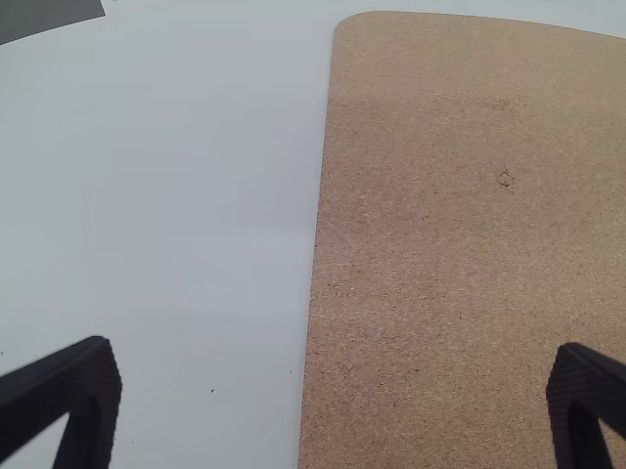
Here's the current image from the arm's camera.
Q: Can you tell how far point (235, 138) is from the camera? In cm, please. Answer in JSON.
A: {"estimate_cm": 37.0}
Q: Find the depth of point (489, 335). In cm, please. Answer in JSON.
A: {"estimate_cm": 28.6}
Q: From the camera, how far is point (72, 99)? In cm, please. Answer in JSON.
A: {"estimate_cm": 41.1}
Q: Report the depth value at point (282, 226). In cm, please. Answer in JSON.
A: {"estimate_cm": 33.1}
Q: Of point (502, 246) and point (383, 112), which has the smaller depth? Answer in JSON.
A: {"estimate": "point (502, 246)"}
Q: Camera distance of point (359, 229)? In cm, please. Answer in JSON.
A: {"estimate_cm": 32.5}
Q: Taking depth into account, what's the distance between point (502, 246) and point (282, 226)? In cm, please. Answer in JSON.
A: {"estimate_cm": 13.5}
Q: Between point (235, 138) and point (359, 229), how far is it? In cm, please. Answer in JSON.
A: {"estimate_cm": 11.7}
